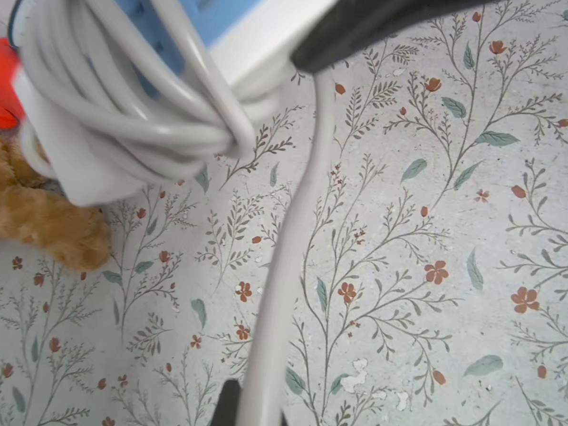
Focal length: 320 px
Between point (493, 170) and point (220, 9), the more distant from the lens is point (493, 170).
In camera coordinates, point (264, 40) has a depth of 9.1 cm.
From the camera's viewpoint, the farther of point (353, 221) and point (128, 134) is point (353, 221).
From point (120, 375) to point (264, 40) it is 35.8 cm.
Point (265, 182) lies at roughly 32.0 cm from the camera.
